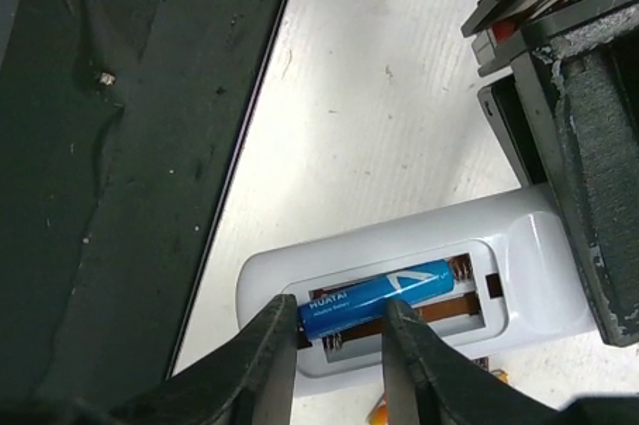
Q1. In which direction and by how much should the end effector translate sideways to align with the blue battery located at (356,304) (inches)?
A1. right by 0.2 inches

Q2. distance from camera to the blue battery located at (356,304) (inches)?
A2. 5.9 inches

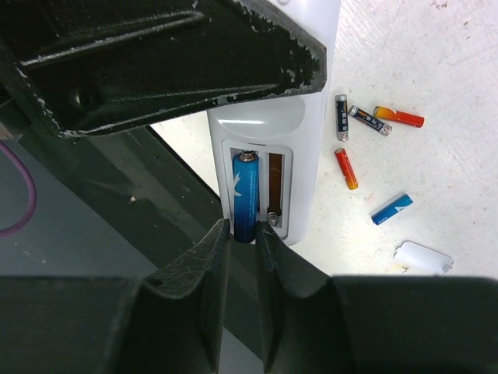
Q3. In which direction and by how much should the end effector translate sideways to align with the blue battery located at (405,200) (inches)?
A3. right by 6.4 inches

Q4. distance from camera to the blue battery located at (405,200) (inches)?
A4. 12.1 inches

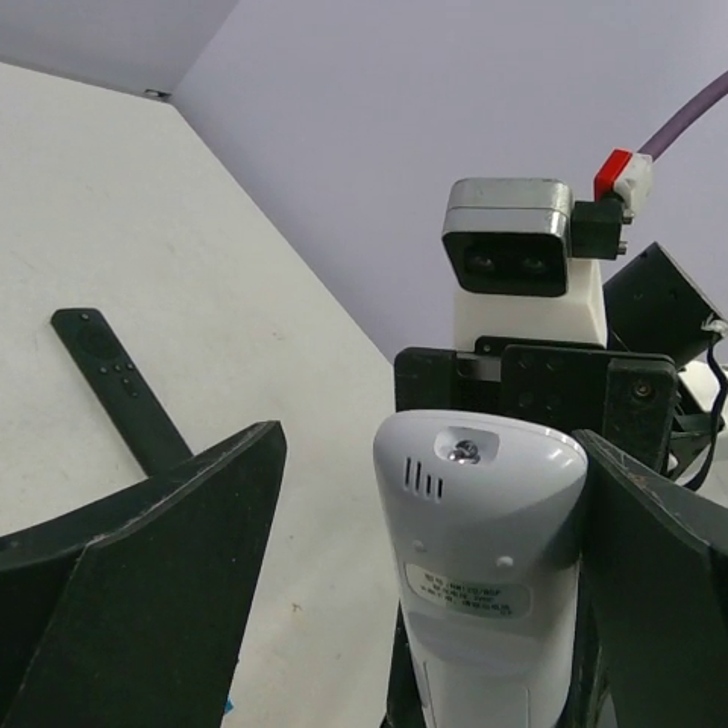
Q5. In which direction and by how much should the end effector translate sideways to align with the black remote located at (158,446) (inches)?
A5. left by 8.1 inches

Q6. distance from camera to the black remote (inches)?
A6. 17.0 inches

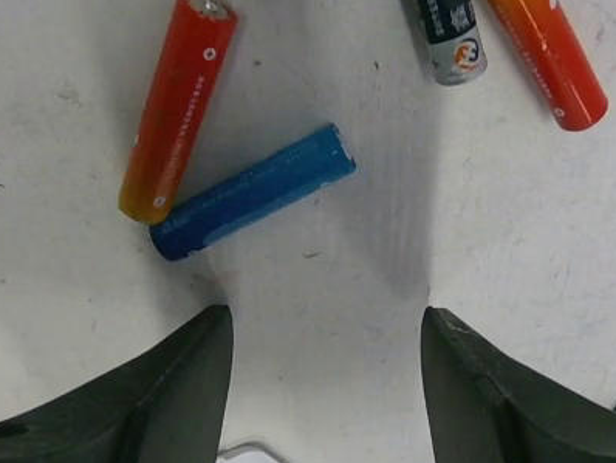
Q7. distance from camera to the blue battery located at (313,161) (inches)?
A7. 4.6 inches

